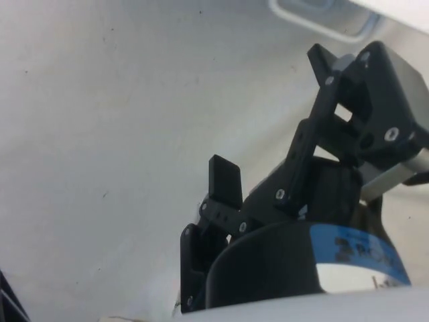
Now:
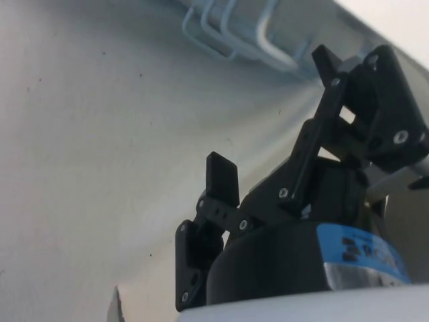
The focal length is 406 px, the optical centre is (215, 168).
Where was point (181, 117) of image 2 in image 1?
[242, 50]
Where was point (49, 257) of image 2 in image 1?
[142, 181]
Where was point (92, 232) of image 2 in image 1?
[174, 159]
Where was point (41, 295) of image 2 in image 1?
[140, 211]
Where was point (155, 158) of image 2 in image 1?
[221, 91]
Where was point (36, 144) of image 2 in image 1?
[117, 87]
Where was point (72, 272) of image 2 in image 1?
[161, 193]
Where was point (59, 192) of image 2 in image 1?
[142, 127]
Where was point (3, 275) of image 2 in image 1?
[108, 196]
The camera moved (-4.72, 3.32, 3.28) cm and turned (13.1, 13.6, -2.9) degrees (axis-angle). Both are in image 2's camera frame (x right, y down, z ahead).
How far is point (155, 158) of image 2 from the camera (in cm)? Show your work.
Match in image 1: (221, 91)
Lens distortion: small
Corrected for the turn = (221, 91) rotated by (-13.1, -13.6, 2.9) degrees = (125, 182)
Disparity in x = 125 - 155 = -30 px
Pixels from centre = 125 - 215 = -90 px
Depth = (focal length · move right - pixels from centre · move ahead) / disparity = (406 · (-4.72) - (-90) · 3.28) / (-30) = (-1916.32 - (-295.2)) / (-30) = -1621.12 / (-30) = 54.0 cm
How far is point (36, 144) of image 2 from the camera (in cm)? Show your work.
Match in image 1: (117, 87)
Lens distortion: small
Corrected for the turn = (117, 87) rotated by (-13.1, -13.6, 2.9) degrees = (12, 171)
Disparity in y = 171 - 144 = 27 px
Pixels from centre = 171 - 168 = 3 px
Depth = (focal length · move down - pixels from centre · move ahead) / disparity = (406 · 3.32 - 3 · 3.28) / 27 = (1347.92 - 9.84) / 27 = 1338.08 / 27 = 49.6 cm
